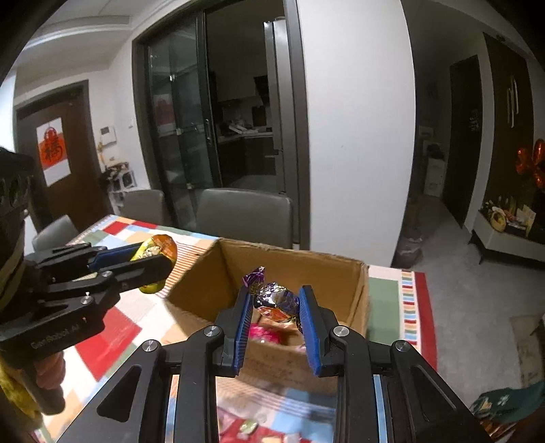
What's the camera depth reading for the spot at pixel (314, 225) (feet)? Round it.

The depth of the spot at pixel (314, 225) is 5 feet.

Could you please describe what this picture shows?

A black robotic gripper is held over an open cardboard box with a few small items inside, on a table with a colorful patterned covering in a room with chairs and glass doors.

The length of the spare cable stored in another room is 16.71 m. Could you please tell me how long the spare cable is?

The spare cable is 16.71 m long.

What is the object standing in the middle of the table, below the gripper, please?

An open cardboard box

